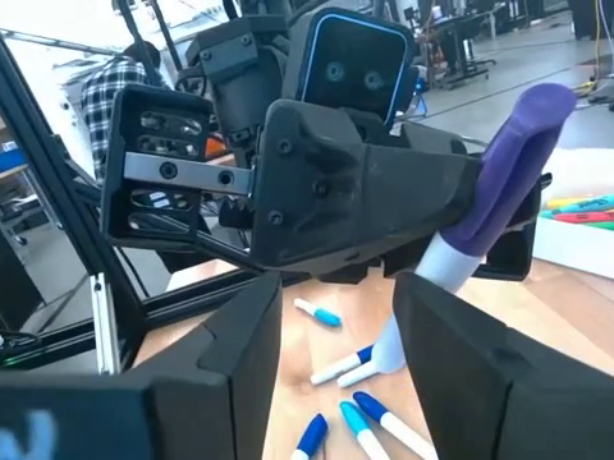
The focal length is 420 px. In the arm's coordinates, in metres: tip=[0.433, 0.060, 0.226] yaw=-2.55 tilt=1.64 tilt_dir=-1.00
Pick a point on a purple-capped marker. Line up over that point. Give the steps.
Purple-capped marker: pixel (505, 180)
Going straight down, the gripper lands: below the image
Offset right in the image ≈ 0.042 m
Offset up in the image ≈ -0.011 m (measured in the arm's xy plane; from this camera angle, the point appears above the landing spot)
Image right, in the arm's axes = (cos(yaw), sin(yaw)) = (cos(-2.55), sin(-2.55)) = (-0.830, -0.558)
Image up, in the arm's axes = (-sin(yaw), cos(yaw)) = (0.558, -0.830)
Move = offset right × image right + offset up × image up = 0.042 × (-0.830, -0.558) + (-0.011) × (0.558, -0.830) = (-0.041, -0.014) m
New position = tip + move = (0.433, 0.060) + (-0.041, -0.014) = (0.392, 0.046) m
Length of the move = √((-0.041)² + (-0.014)²) = 0.043 m
Lined up before the move (within 0.02 m)? 0.043 ≥ 0.02, so no
